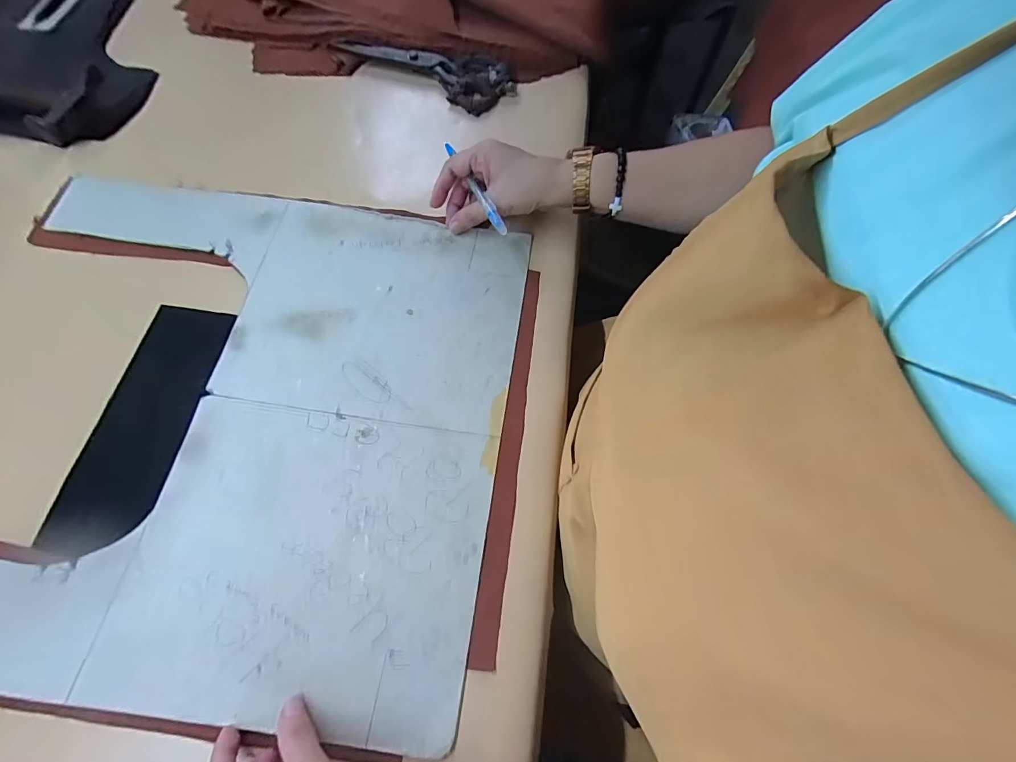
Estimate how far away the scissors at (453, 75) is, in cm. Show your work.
Opposite edges: (337, 49), (516, 93)
Actual size across the view ≈ 23.3 cm
Apparent size = √((516 - 337)² + (93 - 49)²) = 184 px
Focal length ≈ 430 px
Depth = focal length · actual size / apparent size = 430 · 23.3 / 184 = 54.5 cm
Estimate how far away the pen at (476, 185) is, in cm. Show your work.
Opposite edges: (448, 142), (505, 235)
Actual size across the view ≈ 10.7 cm
Apparent size = √((505 - 448)² + (235 - 142)²) = 109 px
Depth = focal length · actual size / apparent size = 430 · 10.7 / 109 = 42.2 cm
